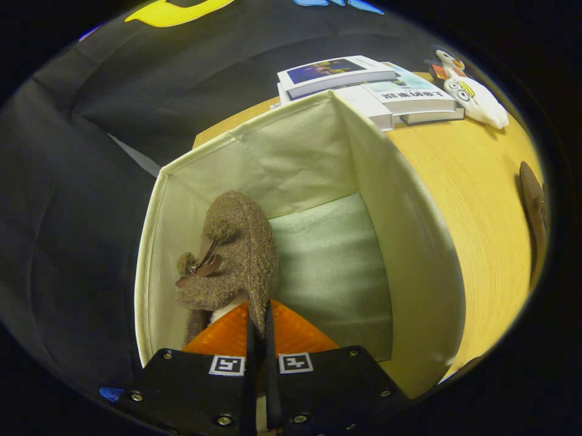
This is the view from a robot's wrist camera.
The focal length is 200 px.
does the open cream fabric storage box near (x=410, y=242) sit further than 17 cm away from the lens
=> No.
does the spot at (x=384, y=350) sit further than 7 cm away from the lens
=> Yes.
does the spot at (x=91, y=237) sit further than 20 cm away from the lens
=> Yes.
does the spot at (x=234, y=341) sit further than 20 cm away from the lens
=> No.
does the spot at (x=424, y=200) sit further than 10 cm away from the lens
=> No.
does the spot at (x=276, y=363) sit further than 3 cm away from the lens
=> Yes.
